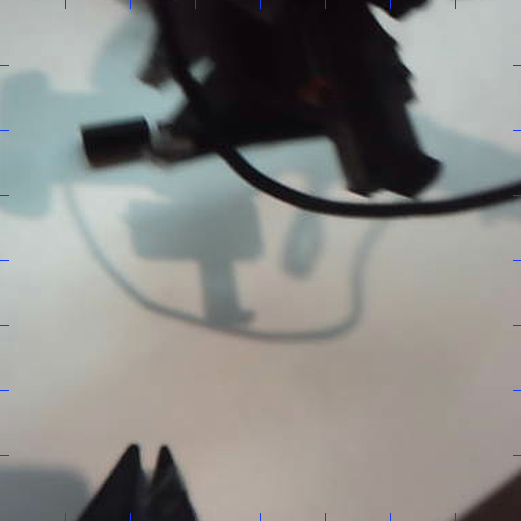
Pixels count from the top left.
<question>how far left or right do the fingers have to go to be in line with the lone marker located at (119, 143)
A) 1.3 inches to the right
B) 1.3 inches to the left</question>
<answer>B</answer>
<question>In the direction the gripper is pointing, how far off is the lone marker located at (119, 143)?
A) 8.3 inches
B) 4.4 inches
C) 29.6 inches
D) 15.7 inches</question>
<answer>A</answer>
